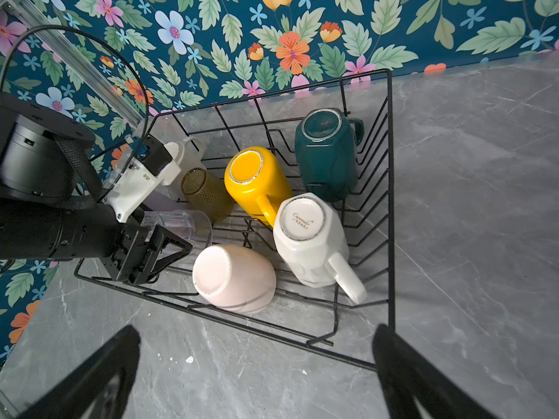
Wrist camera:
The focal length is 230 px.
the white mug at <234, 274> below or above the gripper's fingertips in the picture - above
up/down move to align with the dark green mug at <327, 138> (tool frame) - 3.0 centimetres up
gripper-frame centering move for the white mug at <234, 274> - 1.7 centimetres left; 9.2 centimetres down
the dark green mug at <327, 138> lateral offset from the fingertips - 8.7 centimetres right
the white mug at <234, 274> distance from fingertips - 16.6 centimetres
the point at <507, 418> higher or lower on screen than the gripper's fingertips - lower
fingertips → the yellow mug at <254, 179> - 22.2 centimetres
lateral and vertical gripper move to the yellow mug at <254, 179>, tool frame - 0.6 centimetres right; 2.1 centimetres down
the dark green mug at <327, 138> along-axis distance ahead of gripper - 20.8 centimetres
